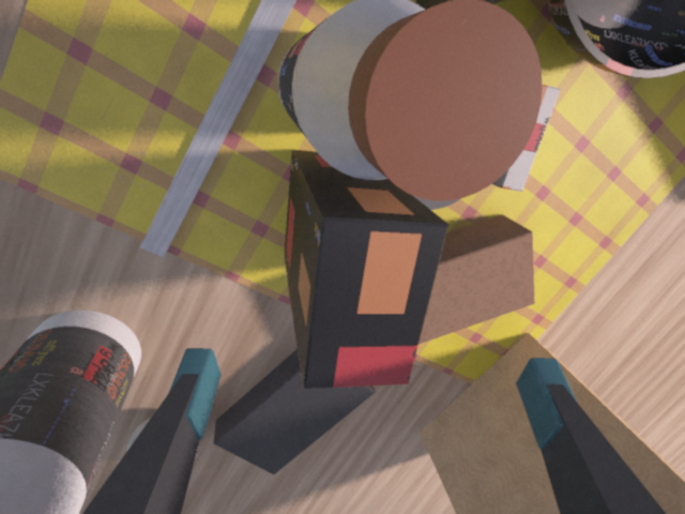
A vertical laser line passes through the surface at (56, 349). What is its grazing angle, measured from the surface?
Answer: 0°
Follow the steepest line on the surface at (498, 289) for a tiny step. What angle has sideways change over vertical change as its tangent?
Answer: 90°
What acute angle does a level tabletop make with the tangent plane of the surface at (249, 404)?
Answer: 89°
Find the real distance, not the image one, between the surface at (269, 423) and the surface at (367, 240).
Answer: 18.2 cm
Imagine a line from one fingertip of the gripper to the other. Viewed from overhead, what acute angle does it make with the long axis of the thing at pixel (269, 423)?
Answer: 43°
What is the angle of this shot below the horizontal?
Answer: 62°
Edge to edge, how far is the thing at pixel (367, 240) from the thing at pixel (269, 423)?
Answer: 5.1 cm
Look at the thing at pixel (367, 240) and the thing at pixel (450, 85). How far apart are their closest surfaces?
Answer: 0.9 cm
